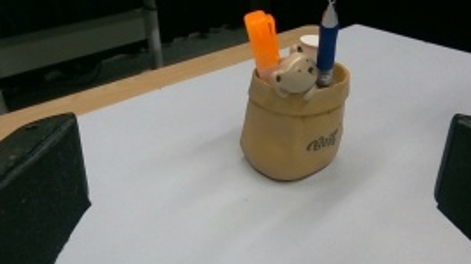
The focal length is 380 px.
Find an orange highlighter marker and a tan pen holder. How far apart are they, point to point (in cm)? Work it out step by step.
Orange highlighter marker: at (260, 20), depth ≈ 26.4 cm
Tan pen holder: at (293, 125), depth ≈ 27.8 cm
Difference across the image ≈ 7.6 cm
Depth difference = 27.8 - 26.4 = 1.4 cm
Distance = sqrt(difference across the image^2 + depth difference^2) = sqrt(7.6^2 + 1.4^2) = 7.7 cm
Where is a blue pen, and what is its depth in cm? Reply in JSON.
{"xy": [330, 21], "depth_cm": 23.0}
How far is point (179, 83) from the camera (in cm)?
47.1
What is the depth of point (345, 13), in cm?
122.6
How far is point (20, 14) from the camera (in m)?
1.793
